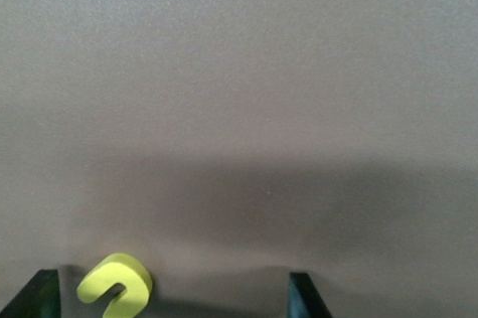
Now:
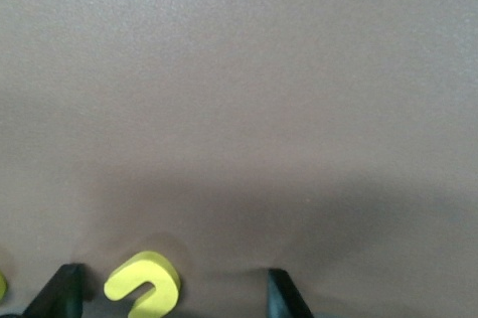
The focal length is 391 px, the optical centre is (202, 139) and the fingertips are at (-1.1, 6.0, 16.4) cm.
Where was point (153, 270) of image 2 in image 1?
[123, 271]
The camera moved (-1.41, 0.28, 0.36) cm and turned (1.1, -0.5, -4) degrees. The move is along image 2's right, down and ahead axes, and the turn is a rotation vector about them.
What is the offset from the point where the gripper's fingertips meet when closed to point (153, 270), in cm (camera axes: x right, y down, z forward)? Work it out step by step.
In image 1: (123, 271)
Lens distortion: small
With the camera's turn undone = (123, 271) rotated by (-1.1, 0.5, 4) degrees = (117, 273)
Shift in x = 117 − 153 = -36 px
Pixels from centre = 117 − 202 = -85 px
Depth = (focal length × move right − pixels from centre × move ahead) / shift = (391 × (-1.41) − (-85) × 0.36) / (-36) = (-551.31 − (-30.6)) / (-36) = -520.71 / (-36) = 14.5 cm
Right of the camera = (x − centre x) × depth / focal length = (153 − 202) × 14.5 / 391 = -1.8 cm
Down from the camera = (y − centre y) × depth / focal length = (270 − 139) × 14.5 / 391 = 4.9 cm
From the fingertips = (right, down, depth) − fingertips = (-1.8, 4.9, 14.5) − (-1.1, 6.0, 16.4) = (-0.7, -1.1, -1.9) cm
Between the fingers? maybe
